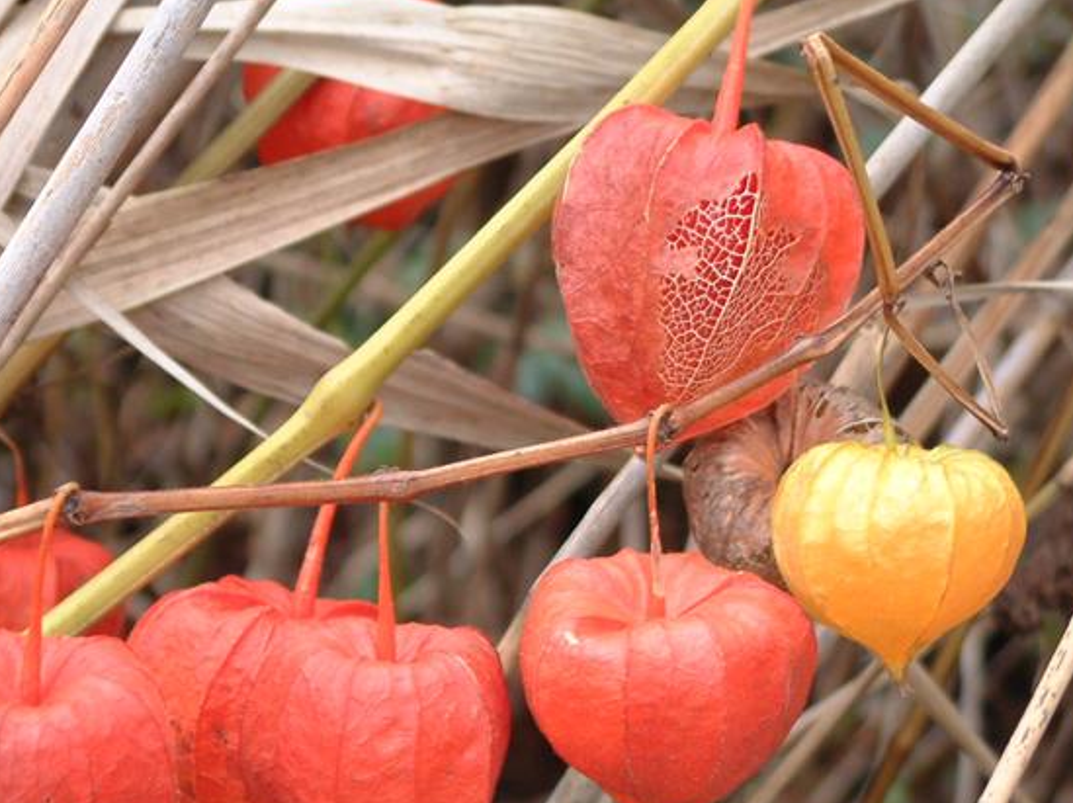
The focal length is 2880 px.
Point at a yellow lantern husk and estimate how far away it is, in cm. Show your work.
Location: (896, 540)
Edge pixels: (772, 540), (1025, 540)
Size in the image = 1025 − 772 = 253 px
Physical size ≈ 4.0 cm
Distance from the camera = focal length × physical size ÷ size in the image = 2880 × 4.0 ÷ 253 = 45.5 cm
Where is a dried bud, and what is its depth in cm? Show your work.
Location: (759, 467)
Edge pixels: (698, 542), (835, 387)
Size in the image = √((835 − 698)² + (542 − 387)²) = 207 px
Physical size ≈ 3.7 cm
Distance from the camera = focal length × physical size ÷ size in the image = 2880 × 3.7 ÷ 207 = 51.5 cm
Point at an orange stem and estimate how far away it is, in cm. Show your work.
Location: (38, 602)
Edge pixels: (28, 704), (61, 487)
Size in the image = √((61 − 28)² + (704 − 487)²) = 219 px
Physical size ≈ 3.5 cm
Distance from the camera = focal length × physical size ÷ size in the image = 2880 × 3.5 ÷ 219 = 46.0 cm
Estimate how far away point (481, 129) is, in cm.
62.9
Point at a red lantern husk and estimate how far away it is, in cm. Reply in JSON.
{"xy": [219, 680], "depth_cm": 47.7}
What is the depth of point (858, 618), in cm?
46.1
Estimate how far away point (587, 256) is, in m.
0.483
